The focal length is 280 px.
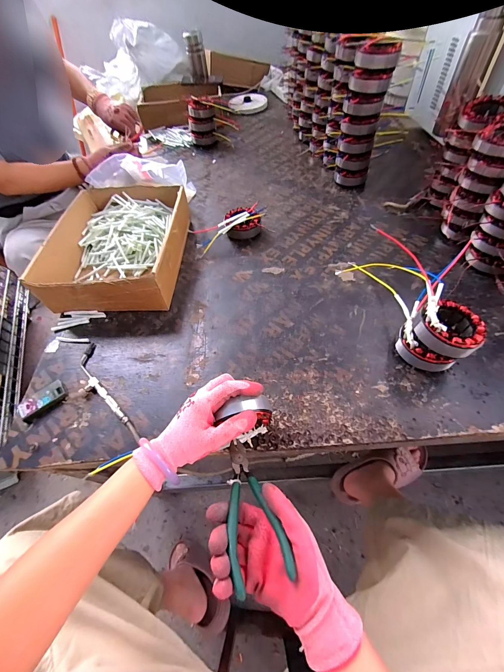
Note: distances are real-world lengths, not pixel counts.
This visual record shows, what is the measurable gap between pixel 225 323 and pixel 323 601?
39.0cm

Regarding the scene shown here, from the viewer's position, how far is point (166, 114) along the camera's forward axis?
1017mm

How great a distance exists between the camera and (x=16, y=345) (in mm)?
1057

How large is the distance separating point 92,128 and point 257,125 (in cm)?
63.4

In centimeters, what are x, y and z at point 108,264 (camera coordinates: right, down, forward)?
(-30.7, -15.3, 59.7)

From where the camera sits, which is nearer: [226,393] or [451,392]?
[226,393]

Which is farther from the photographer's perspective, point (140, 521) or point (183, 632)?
point (140, 521)

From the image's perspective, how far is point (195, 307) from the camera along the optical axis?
21.36 inches

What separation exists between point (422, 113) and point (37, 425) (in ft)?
4.000

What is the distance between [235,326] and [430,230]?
0.508 meters

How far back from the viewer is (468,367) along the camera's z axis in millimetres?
434

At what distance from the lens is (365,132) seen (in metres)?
0.653

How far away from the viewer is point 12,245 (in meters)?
0.678

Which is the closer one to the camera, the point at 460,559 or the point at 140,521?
the point at 460,559

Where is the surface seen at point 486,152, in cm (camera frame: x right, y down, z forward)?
(40.1, -31.4, 47.7)

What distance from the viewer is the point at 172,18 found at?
4.348ft

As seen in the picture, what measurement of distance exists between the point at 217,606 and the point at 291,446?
1.652ft

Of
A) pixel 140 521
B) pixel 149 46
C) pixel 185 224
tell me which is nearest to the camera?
pixel 185 224

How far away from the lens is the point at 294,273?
582 millimetres

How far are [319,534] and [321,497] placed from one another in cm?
9.0

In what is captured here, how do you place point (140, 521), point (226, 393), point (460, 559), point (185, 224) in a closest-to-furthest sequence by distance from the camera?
point (226, 393) → point (460, 559) → point (185, 224) → point (140, 521)

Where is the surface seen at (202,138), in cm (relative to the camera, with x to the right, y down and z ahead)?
(-16.9, -66.7, 94.1)

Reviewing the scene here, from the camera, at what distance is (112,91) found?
3.610 ft
